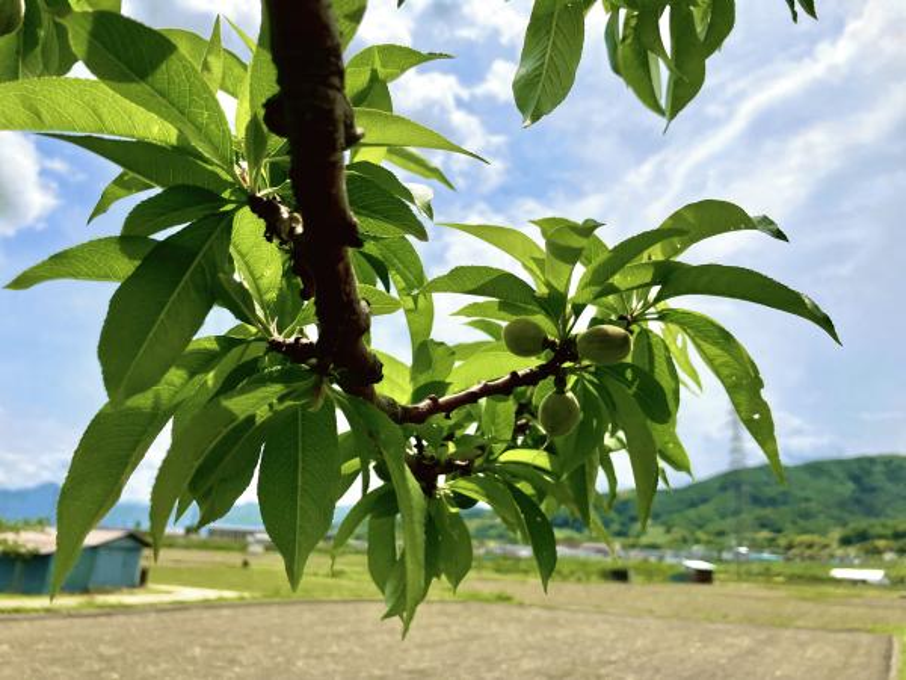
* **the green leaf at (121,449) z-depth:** 48 centimetres
